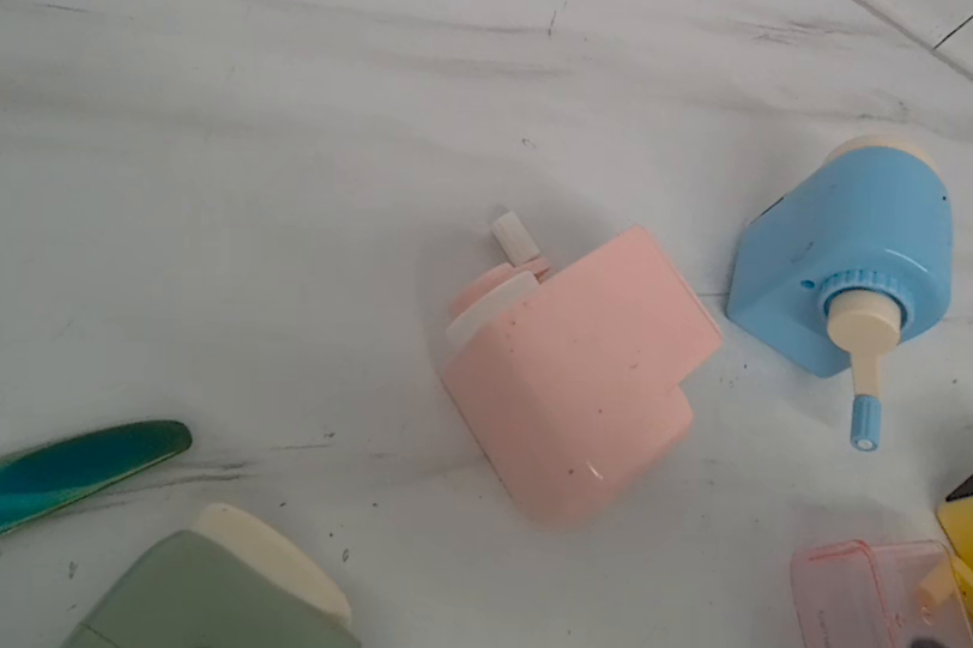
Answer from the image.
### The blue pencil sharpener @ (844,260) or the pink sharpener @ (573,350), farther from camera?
the blue pencil sharpener

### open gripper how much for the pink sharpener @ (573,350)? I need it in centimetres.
8.5 cm

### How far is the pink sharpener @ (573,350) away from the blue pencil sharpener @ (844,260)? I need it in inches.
4.6 in

